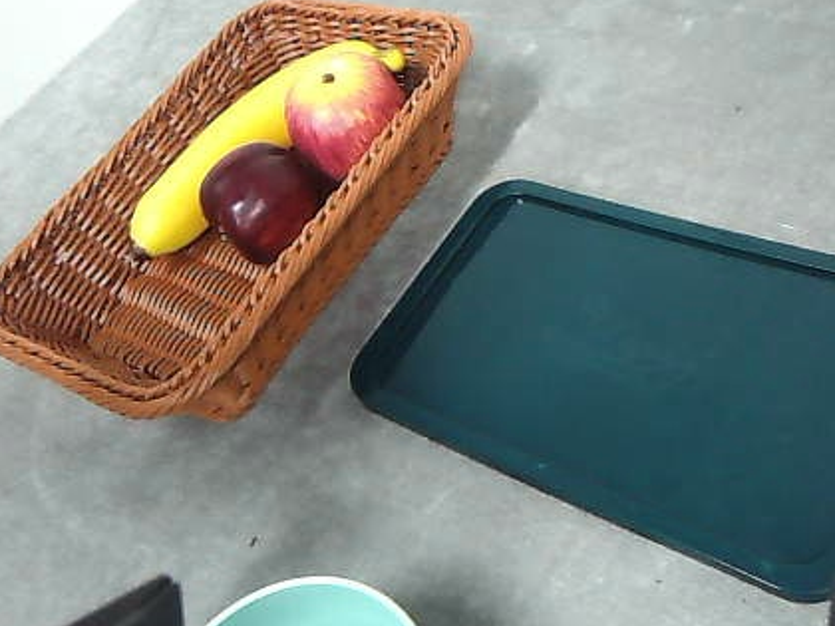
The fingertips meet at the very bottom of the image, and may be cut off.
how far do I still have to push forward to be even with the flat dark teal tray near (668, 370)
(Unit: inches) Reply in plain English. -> Only counting the approach direction, the flat dark teal tray near (668, 370) is forward of the fingertip plane by 11.5 inches.
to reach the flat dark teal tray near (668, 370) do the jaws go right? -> Yes.
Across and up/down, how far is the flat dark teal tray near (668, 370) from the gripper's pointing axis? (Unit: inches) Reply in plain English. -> To center the flat dark teal tray near (668, 370) on the tool axis, the gripper moves 3.0 inches to the right and 2.9 inches down.
